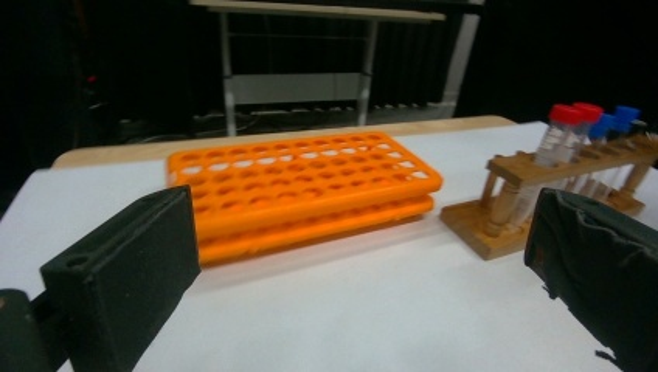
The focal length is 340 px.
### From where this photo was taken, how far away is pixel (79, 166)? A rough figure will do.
About 41 cm from the camera.

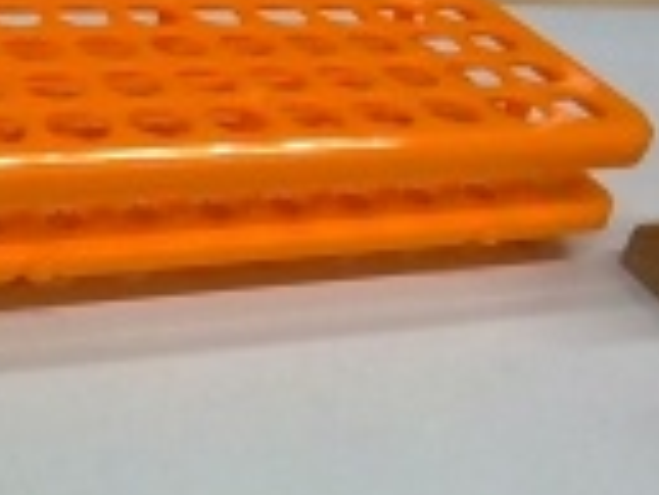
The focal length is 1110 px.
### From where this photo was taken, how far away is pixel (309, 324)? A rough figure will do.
About 31 cm from the camera.

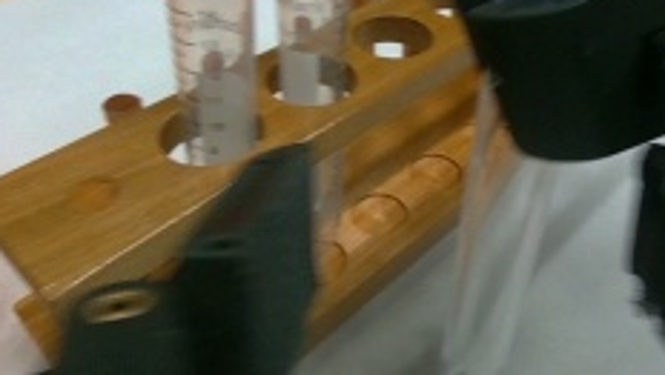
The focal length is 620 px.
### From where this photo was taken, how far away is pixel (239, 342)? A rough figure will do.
About 8 cm from the camera.

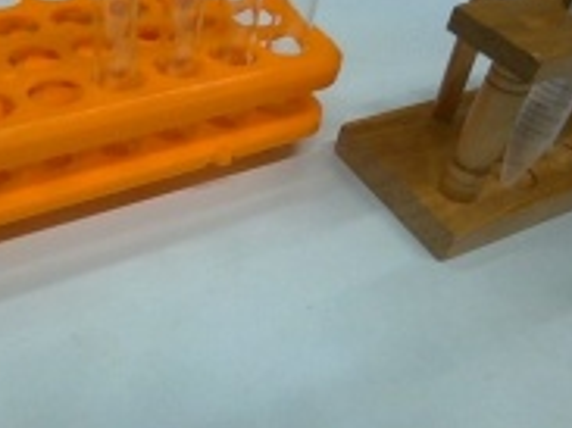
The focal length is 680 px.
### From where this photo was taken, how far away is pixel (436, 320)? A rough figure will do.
About 24 cm from the camera.

